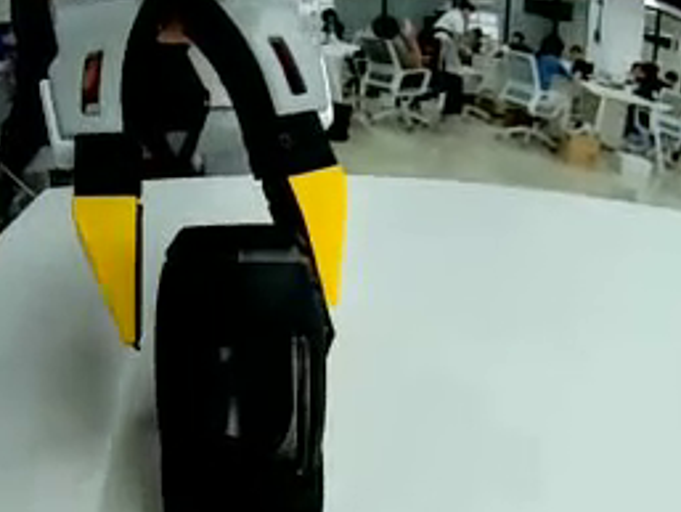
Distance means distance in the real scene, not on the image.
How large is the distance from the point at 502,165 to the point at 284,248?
3778 mm

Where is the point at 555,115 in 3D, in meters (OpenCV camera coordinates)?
(1.772, -1.186, 4.295)

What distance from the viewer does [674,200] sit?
346.5 centimetres

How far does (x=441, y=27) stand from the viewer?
186.17 inches

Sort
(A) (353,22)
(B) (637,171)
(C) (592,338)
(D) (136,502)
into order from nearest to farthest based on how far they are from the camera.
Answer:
(D) (136,502), (C) (592,338), (B) (637,171), (A) (353,22)

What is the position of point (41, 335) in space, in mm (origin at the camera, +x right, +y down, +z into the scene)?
(-148, 36, 248)

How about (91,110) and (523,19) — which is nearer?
(91,110)

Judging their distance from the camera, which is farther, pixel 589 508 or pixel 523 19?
pixel 523 19

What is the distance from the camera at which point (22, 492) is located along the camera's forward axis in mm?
157

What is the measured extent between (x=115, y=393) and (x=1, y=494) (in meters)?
0.068

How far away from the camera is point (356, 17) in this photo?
4898 millimetres

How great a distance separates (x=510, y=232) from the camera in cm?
43.3

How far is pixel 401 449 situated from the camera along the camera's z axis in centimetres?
19.9

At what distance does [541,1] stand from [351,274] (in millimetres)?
5470

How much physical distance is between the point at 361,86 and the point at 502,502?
4314mm

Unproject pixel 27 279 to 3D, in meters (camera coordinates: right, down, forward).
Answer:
(-0.188, 0.010, 0.303)

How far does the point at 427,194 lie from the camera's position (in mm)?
499

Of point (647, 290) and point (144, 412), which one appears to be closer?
point (144, 412)

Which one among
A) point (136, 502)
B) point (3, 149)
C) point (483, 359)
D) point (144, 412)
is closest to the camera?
point (136, 502)

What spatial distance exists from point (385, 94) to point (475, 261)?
13.583 feet

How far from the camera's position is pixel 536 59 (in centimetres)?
446.3

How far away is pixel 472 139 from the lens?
432.2 centimetres

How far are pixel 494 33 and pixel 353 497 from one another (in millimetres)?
5394
